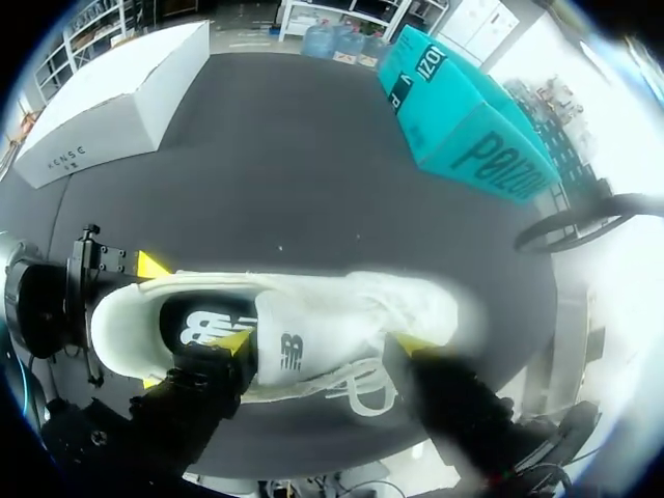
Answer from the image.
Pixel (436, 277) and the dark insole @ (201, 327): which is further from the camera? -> pixel (436, 277)
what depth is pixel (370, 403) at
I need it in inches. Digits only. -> 7.4
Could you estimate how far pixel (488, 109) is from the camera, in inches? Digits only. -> 6.4
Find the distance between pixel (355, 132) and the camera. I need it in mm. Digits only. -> 286
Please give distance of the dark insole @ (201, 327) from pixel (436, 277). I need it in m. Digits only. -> 0.261
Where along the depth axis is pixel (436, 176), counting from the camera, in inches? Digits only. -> 12.1
